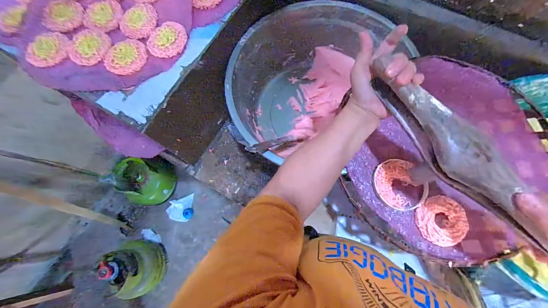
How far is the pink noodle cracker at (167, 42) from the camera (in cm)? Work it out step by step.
Edges: (146, 41), (187, 40)
True size ≈ 7.9 cm
Apparent size = √((187 - 146)² + (41 - 40)²) = 41 px
Focal length ≈ 230 px
Distance = focal length · true size / apparent size = 230 · 7.9 / 41 = 44.3 cm
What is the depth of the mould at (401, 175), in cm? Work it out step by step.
Edges: (373, 184), (428, 184)
True size ≈ 9.5 cm
Apparent size = 428 - 373 = 55 px
Distance = focal length · true size / apparent size = 230 · 9.5 / 55 = 39.7 cm
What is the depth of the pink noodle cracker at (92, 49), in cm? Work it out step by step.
Edges: (69, 46), (111, 46)
True size ≈ 8.3 cm
Apparent size = 111 - 69 = 42 px
Distance = focal length · true size / apparent size = 230 · 8.3 / 42 = 45.5 cm
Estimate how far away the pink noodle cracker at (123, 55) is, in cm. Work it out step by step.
Edges: (104, 57), (147, 57)
True size ≈ 8.2 cm
Apparent size = 147 - 104 = 43 px
Distance = focal length · true size / apparent size = 230 · 8.2 / 43 = 43.9 cm
